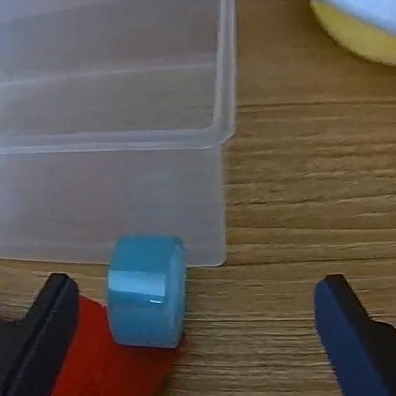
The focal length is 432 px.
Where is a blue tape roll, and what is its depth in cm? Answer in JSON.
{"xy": [147, 299], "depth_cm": 12.4}
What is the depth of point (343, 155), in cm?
19.8
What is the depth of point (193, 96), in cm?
24.2
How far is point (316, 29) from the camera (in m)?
0.28
